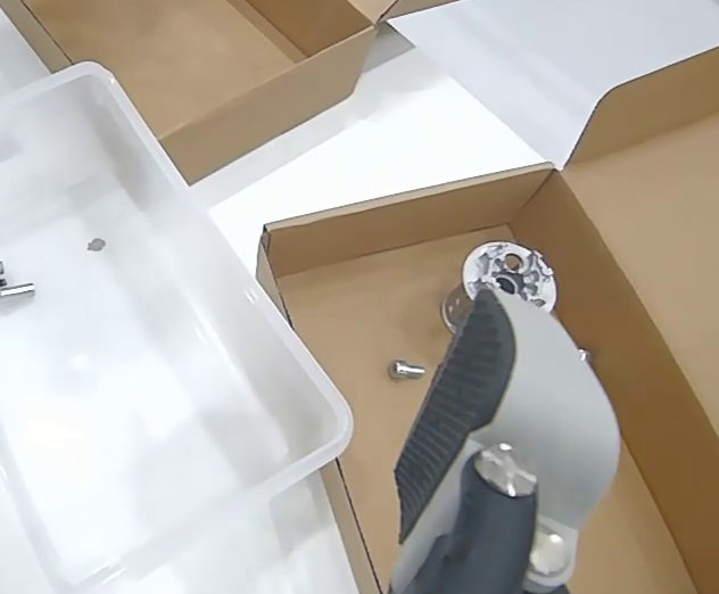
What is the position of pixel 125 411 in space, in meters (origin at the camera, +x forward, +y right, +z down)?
(0.345, -0.151, 0.081)

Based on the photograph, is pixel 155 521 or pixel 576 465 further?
pixel 155 521

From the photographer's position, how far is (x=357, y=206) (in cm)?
36.2

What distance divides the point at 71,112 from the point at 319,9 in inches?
8.95

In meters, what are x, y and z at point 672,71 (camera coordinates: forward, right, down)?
(0.364, 0.183, -0.131)

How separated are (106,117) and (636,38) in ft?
4.20

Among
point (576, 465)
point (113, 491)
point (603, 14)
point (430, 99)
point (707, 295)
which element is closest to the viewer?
point (576, 465)

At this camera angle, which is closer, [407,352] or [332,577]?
[332,577]

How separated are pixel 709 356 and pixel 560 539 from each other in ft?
1.04

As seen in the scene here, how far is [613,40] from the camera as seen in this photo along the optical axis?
127.9cm

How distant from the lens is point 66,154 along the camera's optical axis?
0.37 meters

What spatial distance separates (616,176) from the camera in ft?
1.29

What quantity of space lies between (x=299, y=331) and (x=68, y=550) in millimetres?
199

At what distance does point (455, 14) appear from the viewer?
1224mm

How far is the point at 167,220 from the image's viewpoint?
1.160ft

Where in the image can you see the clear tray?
(337, 434)

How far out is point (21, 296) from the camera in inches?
13.97

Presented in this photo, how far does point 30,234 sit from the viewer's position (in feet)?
1.22
